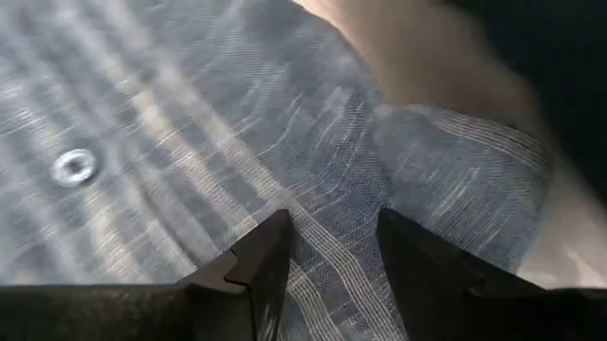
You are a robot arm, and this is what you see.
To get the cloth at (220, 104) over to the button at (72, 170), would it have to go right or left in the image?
Left

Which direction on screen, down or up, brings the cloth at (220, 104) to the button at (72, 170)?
Down

